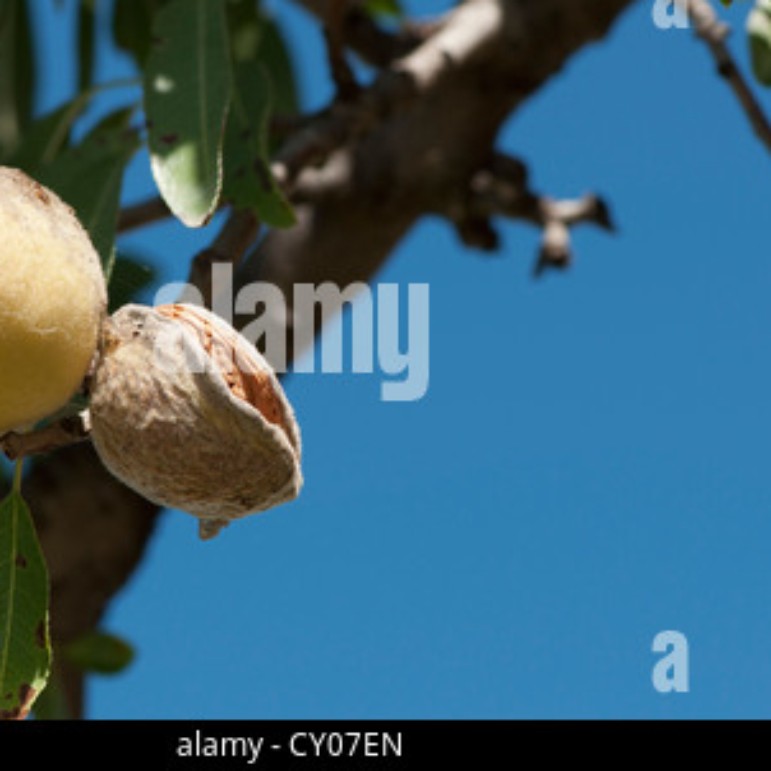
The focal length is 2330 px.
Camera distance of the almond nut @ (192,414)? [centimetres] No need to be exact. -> 35
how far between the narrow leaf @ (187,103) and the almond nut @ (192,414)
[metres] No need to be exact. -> 0.08
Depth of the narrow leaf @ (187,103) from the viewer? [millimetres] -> 404
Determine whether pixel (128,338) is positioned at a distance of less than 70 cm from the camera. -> Yes.
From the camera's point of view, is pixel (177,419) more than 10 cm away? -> Yes.
